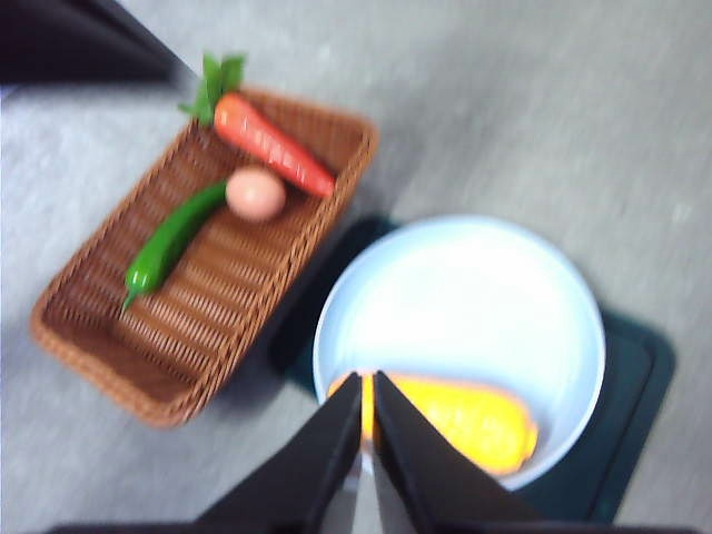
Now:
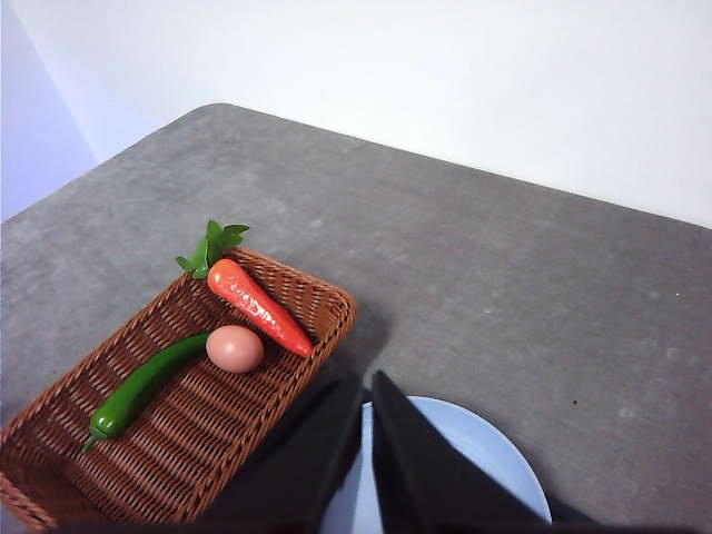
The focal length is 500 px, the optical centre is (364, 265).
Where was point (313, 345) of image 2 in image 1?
[335, 183]
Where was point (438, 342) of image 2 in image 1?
[470, 165]
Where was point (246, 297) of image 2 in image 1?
[258, 140]
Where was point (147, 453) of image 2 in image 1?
[185, 304]
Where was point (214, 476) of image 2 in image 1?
[251, 315]
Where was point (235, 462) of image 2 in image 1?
[270, 300]
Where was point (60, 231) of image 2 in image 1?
[59, 100]
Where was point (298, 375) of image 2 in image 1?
[323, 213]
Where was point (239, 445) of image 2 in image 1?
[272, 285]
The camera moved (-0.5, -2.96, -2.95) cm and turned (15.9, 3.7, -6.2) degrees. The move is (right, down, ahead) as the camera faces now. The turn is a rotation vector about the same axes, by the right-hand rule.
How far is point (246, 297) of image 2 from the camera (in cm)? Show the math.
In image 1: (258, 140)
Lens distortion: small
Without the rotation = (258, 140) rotated by (-15.9, -3.7, 6.2) degrees = (234, 268)
Parallax in y = 268 - 297 = -29 px
Pixels from centre = 268 - 265 = 3 px
Depth = (focal length * move down - pixels from centre * move ahead) / parallax = (500 * (-2.96) - 3 * (-2.95)) / (-29) = (-1480 - (-8.85)) / (-29) = -1471.15 / (-29) = 50.7 cm
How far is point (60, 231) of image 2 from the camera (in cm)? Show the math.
In image 1: (59, 100)
Lens distortion: small
Without the rotation = (59, 100) rotated by (-15.9, -3.7, 6.2) degrees = (45, 208)
Parallax in y = 208 - 231 = -23 px
Pixels from centre = 208 - 265 = -57 px
Depth = (focal length * move down - pixels from centre * move ahead) / parallax = (500 * (-2.96) - (-57) * (-2.95)) / (-23) = (-1480 - 168.15) / (-23) = -1648.15 / (-23) = 71.7 cm
